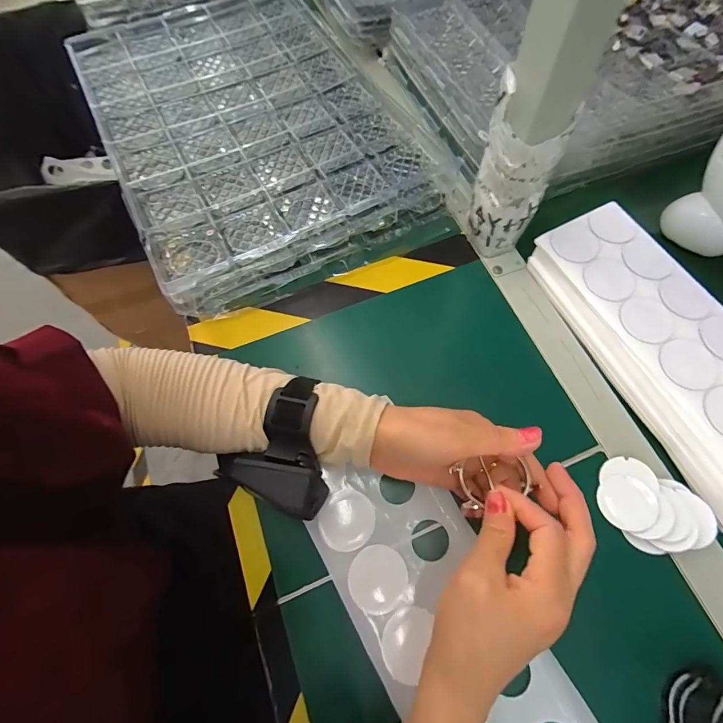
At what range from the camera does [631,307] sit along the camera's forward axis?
31.5cm

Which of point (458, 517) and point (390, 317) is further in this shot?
point (390, 317)

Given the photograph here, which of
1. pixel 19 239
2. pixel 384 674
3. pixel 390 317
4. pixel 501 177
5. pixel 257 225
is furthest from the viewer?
pixel 19 239

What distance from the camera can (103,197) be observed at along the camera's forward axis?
64.8cm

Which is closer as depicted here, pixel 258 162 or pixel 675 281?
pixel 675 281

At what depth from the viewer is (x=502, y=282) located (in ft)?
1.27

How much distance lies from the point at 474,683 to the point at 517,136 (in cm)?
34.3

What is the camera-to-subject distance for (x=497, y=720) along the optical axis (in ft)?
0.86

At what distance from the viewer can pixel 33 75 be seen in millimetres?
926

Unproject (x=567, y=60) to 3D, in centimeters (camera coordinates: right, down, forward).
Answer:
(13.0, -19.0, 22.3)

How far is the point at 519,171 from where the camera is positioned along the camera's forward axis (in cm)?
28.6

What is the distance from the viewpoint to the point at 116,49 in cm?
49.3

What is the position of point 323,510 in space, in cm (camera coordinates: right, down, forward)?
(-2.8, 11.5, 31.4)

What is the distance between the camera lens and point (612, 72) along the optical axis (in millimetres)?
396

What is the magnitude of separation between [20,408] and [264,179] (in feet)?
0.98

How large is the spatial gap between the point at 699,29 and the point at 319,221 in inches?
20.14

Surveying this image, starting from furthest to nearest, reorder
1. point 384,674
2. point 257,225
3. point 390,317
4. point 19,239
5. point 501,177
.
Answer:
1. point 19,239
2. point 390,317
3. point 257,225
4. point 501,177
5. point 384,674

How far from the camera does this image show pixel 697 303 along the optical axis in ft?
1.02

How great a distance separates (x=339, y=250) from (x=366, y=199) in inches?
2.40

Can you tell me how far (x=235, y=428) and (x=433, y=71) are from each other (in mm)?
438

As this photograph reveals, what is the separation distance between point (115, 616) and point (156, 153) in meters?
0.43

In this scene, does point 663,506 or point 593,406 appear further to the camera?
point 593,406

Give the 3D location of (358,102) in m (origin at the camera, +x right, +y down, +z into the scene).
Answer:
(-0.002, -0.316, 0.453)
